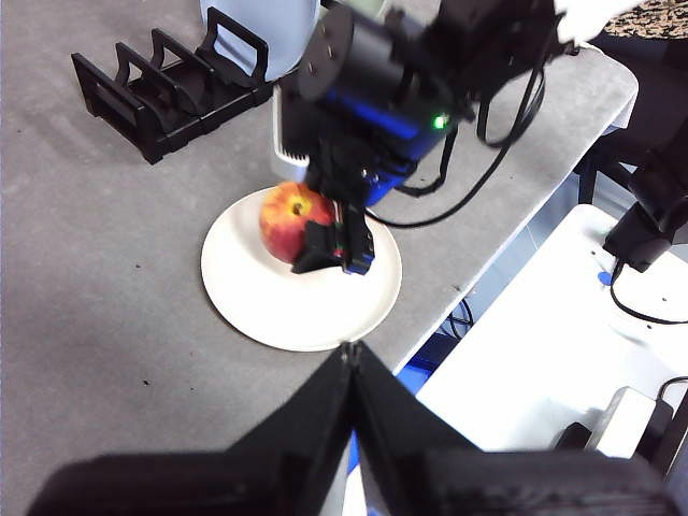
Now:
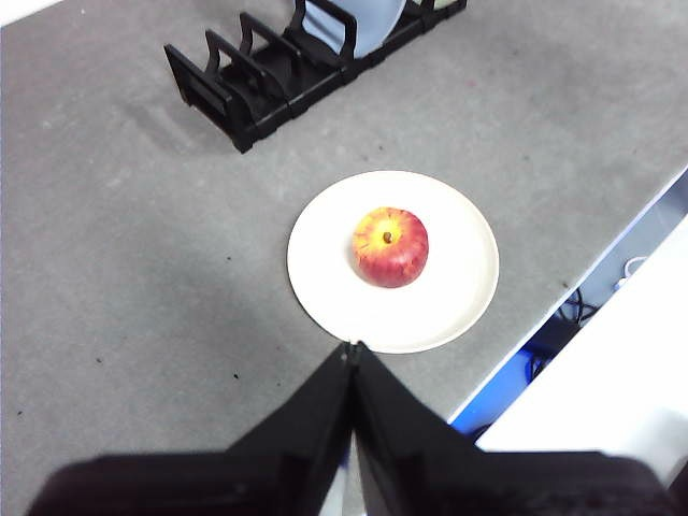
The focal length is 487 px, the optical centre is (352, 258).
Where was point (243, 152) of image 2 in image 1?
[153, 163]
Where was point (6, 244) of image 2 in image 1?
out of view
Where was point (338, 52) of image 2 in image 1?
[249, 74]
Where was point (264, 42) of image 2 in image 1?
[177, 58]
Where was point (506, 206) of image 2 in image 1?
[407, 220]
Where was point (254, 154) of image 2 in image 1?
[164, 165]
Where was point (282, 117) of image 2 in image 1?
[194, 131]
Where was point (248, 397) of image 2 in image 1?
[160, 402]
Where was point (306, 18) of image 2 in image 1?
[218, 41]
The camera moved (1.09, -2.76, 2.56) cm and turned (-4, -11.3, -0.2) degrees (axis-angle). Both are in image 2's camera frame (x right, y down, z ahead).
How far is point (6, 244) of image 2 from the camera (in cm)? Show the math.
Match in image 1: out of view, so can't triangulate
Depth: about 50.1 cm
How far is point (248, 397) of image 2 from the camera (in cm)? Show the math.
Match in image 1: (160, 402)
Lens distortion: small
With the camera's turn undone = (160, 402) rotated by (4, 11.3, 0.2) degrees = (266, 358)
Disparity in y = 358 - 397 = -39 px
Pixels from centre = 358 - 258 = 100 px
Depth = (focal length * move down - pixels from centre * move ahead) / disparity = (487 * (-2.76) - 100 * 2.56) / (-39) = (-1344.12 - 256) / (-39) = -1600.12 / (-39) = 41.0 cm
